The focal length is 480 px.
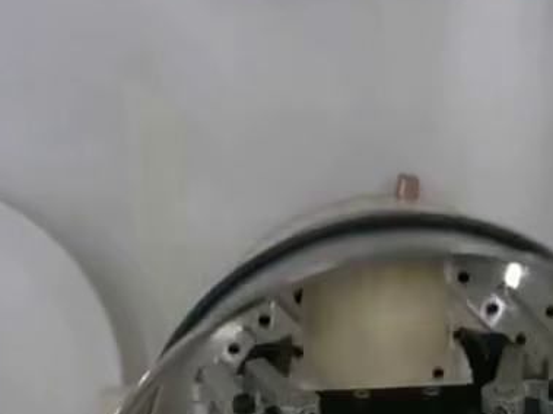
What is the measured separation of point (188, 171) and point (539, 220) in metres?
0.30

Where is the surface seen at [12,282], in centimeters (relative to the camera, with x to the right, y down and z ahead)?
(-20.9, 6.1, 42.0)

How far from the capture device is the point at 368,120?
1.280 feet

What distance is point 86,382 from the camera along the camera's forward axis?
0.42 meters

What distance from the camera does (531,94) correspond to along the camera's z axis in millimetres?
378

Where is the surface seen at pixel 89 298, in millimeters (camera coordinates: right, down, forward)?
(-146, 73, 406)

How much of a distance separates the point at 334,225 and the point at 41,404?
36.6cm

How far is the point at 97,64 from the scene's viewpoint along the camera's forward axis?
0.40 meters

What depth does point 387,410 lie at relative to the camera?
14.7 cm

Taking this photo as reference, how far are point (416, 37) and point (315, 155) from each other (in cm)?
12.4

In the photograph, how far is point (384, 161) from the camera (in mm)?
394

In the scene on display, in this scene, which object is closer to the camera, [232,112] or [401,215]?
[401,215]

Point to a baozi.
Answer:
(377, 322)

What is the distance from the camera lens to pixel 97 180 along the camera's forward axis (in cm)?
41.0

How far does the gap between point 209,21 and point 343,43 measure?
10.4 centimetres

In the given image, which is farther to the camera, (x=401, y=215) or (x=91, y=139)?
(x=91, y=139)

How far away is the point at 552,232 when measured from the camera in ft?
1.28
